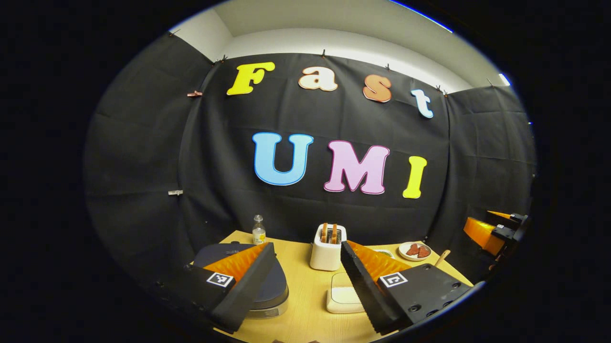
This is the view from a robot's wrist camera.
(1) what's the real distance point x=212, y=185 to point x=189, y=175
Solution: 7.2 in
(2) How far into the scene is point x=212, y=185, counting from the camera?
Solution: 31.2 in
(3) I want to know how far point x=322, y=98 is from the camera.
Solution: 30.7 in
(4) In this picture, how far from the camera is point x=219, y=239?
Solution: 31.6 in
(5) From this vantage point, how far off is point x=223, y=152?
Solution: 30.9 in
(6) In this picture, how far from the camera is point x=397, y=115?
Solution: 28.4 in
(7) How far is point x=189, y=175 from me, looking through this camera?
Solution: 29.5 in
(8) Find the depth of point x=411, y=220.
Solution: 29.4 in
